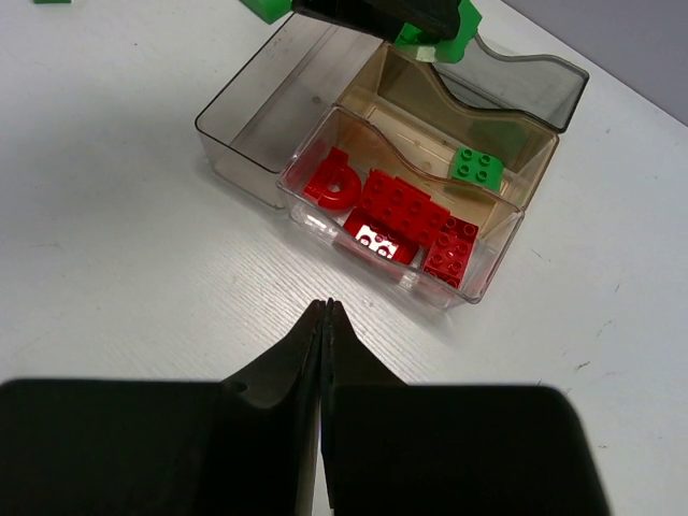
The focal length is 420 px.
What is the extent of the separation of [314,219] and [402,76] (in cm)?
15.2

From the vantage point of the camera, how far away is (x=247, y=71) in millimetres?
325

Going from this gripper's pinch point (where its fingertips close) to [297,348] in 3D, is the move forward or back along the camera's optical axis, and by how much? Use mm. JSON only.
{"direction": "back", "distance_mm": 50}

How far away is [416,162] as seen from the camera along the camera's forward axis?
37.9cm

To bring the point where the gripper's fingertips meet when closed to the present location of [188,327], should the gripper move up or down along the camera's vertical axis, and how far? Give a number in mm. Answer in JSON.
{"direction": "down", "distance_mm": 30}

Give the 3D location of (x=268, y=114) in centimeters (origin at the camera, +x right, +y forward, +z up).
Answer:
(-6.9, 37.9, 13.5)

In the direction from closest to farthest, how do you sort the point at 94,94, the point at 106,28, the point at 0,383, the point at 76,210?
1. the point at 0,383
2. the point at 76,210
3. the point at 94,94
4. the point at 106,28

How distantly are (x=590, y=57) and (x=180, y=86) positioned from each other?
41.9cm

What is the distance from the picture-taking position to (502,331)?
1.103ft

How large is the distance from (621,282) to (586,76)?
0.581ft

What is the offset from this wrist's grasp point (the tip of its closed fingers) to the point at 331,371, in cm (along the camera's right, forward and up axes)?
(0.4, -6.4, -0.5)

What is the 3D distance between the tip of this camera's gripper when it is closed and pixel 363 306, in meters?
0.184

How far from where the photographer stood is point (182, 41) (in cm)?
39.6

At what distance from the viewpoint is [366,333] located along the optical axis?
12.77 inches

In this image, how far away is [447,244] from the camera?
1.071 feet

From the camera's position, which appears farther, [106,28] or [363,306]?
[106,28]

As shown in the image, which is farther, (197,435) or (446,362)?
(446,362)

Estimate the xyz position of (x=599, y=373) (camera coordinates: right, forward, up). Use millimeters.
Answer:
(204, 334, -87)

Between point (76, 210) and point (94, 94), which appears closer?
point (76, 210)

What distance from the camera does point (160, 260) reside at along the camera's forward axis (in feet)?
1.068

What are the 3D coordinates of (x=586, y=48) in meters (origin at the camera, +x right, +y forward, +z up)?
(0.254, 0.437, 0.226)

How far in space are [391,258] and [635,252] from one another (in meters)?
0.231

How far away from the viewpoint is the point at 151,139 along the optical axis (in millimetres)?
359

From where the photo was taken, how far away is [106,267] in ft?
1.048

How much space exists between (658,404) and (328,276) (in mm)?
281

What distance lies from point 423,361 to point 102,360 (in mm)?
234

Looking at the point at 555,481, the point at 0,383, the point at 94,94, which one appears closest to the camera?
the point at 555,481
